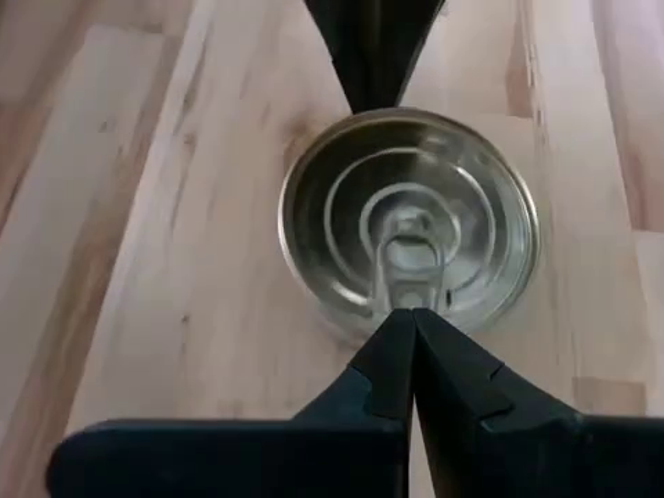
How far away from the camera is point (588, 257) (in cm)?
18.9

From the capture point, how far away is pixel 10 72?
0.212 metres

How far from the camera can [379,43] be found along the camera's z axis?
0.469 ft

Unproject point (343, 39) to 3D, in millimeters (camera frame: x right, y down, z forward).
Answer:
(4, -67, 145)

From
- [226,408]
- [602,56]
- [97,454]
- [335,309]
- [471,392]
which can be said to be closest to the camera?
[97,454]

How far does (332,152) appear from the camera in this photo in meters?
0.147

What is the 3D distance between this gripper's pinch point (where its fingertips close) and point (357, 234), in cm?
4.6

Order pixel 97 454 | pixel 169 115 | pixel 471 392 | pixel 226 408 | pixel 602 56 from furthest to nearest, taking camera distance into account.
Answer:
pixel 602 56
pixel 169 115
pixel 226 408
pixel 471 392
pixel 97 454

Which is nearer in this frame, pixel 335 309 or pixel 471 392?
pixel 471 392

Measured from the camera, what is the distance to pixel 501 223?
144 millimetres

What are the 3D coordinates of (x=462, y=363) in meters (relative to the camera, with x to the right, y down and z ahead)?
(0.022, 0.019, 0.072)

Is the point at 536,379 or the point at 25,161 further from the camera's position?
the point at 25,161

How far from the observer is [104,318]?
0.562 feet

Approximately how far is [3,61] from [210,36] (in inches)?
3.55

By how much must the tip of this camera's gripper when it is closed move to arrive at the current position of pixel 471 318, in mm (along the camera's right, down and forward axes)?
(23, 2, 28)

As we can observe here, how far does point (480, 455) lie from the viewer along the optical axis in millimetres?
56

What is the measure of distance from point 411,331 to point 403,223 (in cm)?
6.2

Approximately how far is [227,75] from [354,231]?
0.121 meters

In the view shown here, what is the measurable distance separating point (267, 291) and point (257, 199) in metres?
0.041

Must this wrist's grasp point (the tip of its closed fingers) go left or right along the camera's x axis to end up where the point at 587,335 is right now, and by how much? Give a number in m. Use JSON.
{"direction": "right", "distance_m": 0.084}

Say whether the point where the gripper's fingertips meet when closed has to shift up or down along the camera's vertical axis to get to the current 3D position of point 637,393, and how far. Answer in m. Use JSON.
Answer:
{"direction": "down", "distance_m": 0.038}

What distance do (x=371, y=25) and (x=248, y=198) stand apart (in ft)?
0.283

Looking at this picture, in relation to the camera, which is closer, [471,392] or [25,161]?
[471,392]

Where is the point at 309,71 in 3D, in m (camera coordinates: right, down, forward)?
(-0.011, -0.087, 0.222)

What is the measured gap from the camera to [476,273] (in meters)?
0.139

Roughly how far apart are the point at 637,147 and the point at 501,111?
0.238 ft

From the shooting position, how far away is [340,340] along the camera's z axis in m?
0.171
